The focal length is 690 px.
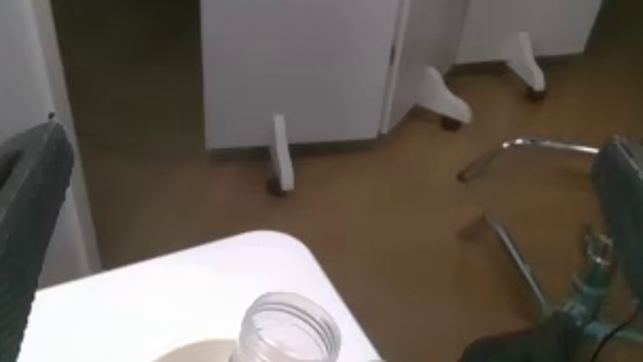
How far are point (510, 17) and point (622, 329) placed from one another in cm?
95.2

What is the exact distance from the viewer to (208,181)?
1.467 metres

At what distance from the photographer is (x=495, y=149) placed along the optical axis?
59.22 inches

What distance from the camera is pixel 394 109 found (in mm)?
1534

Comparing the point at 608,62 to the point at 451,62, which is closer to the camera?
the point at 451,62

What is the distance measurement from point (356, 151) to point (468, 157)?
254mm

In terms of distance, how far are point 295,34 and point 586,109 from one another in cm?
83.5

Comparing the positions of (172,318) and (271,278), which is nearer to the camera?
(172,318)

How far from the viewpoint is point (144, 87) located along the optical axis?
171.6cm

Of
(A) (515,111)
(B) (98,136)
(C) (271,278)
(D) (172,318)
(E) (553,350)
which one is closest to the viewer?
(D) (172,318)

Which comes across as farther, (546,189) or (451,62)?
(451,62)

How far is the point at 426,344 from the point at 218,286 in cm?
88.2

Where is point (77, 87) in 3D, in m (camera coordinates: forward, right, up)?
(1.695, -0.617, 0.235)

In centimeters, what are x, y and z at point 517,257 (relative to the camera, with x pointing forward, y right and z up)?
(123.2, 34.2, -13.4)

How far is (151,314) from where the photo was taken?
0.349 metres

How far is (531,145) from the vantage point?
1.486 metres

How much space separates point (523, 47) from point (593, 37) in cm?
36.4

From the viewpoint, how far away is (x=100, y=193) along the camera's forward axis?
1418 mm

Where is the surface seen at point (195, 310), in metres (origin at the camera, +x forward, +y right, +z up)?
(0.354, -0.066, -0.067)

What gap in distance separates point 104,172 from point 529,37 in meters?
1.132

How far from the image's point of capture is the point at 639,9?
221.3 cm

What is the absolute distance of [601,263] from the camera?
37.58 inches

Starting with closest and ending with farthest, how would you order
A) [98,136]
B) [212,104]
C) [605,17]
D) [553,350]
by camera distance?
[553,350] < [212,104] < [98,136] < [605,17]
